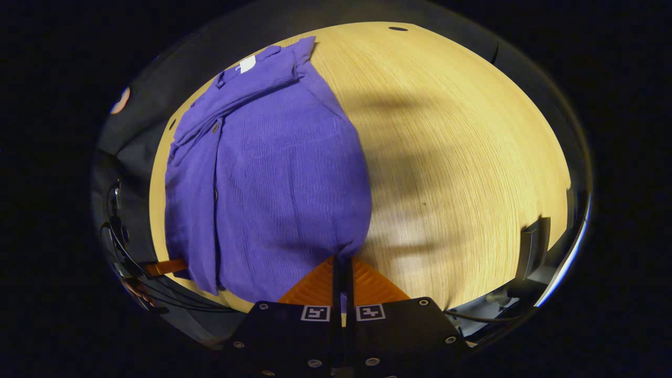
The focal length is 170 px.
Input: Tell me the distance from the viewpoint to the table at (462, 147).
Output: 13 centimetres.
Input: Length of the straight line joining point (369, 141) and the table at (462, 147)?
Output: 10 centimetres.
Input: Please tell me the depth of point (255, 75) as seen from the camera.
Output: 21 centimetres.
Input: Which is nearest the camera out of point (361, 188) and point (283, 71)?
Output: Point (361, 188).
